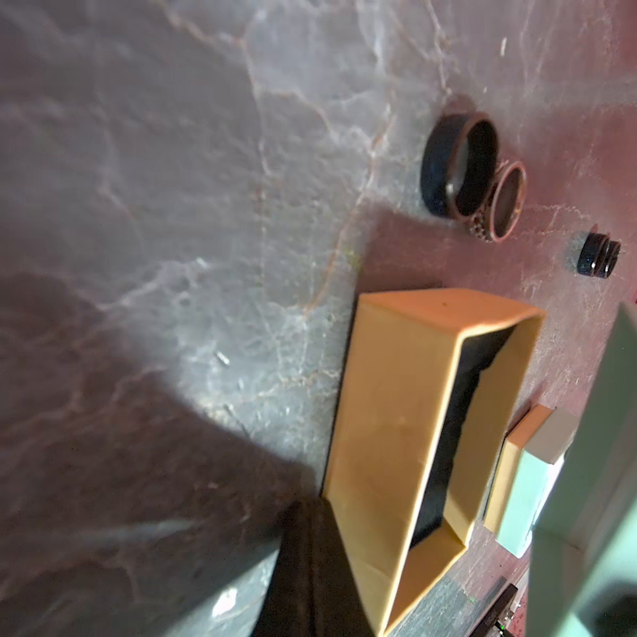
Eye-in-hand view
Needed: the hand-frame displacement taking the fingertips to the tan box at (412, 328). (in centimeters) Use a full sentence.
The three-part move needed to put the fingertips on the tan box at (412, 328) is 2.1 centimeters to the right, 5.3 centimeters up and 0.2 centimeters forward.

